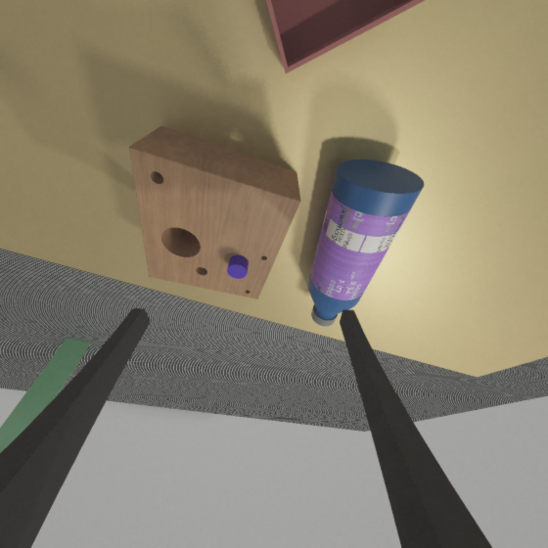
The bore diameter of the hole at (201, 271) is 1.0 centimeters.
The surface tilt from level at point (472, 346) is 0 degrees.
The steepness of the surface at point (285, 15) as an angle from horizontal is 0 degrees.
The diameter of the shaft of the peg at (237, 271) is 1.6 centimeters.
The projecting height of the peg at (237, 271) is 1.1 centimeters.
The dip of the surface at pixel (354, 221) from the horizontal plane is 32 degrees.
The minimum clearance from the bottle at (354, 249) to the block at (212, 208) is 2.4 centimeters.
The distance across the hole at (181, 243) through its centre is 2.9 centimeters.
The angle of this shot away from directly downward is 46 degrees.
